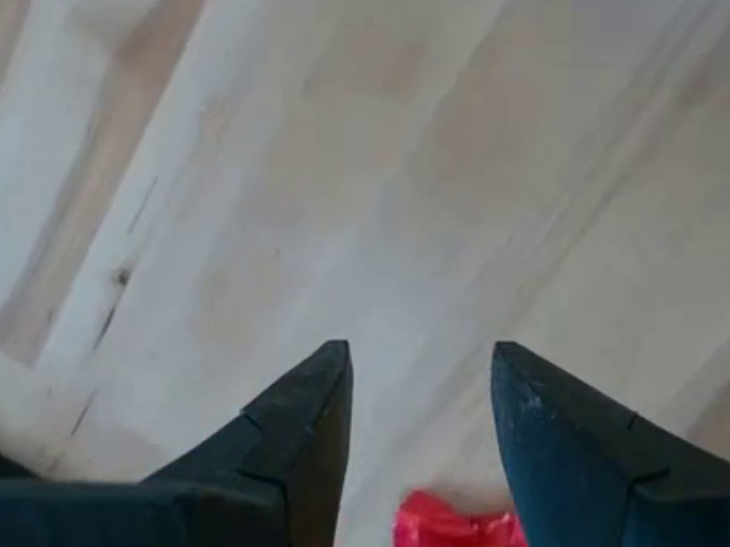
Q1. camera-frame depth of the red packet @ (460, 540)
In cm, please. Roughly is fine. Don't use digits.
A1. twenty-three centimetres

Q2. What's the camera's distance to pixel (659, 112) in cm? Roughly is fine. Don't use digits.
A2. nineteen centimetres

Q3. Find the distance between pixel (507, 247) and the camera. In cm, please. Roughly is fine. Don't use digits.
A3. twenty-one centimetres

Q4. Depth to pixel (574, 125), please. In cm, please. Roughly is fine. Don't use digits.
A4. twenty centimetres

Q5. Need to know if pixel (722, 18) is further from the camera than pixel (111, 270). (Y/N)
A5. N

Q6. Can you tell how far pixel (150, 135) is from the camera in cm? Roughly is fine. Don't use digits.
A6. twenty-two centimetres

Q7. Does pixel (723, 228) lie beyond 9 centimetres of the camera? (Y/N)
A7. Y

